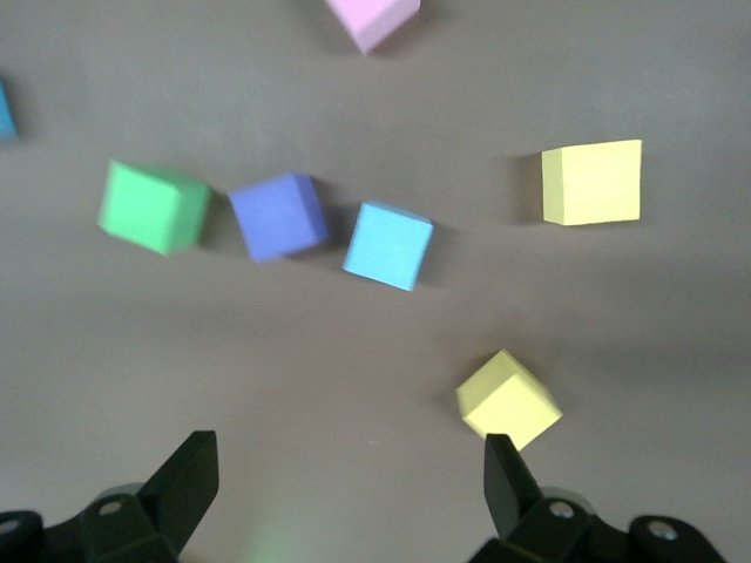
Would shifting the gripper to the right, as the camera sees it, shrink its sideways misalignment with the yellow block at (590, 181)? yes
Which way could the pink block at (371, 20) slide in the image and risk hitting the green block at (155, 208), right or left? left
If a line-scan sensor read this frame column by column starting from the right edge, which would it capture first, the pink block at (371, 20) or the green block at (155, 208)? the pink block
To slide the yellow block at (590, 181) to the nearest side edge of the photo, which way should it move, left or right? right
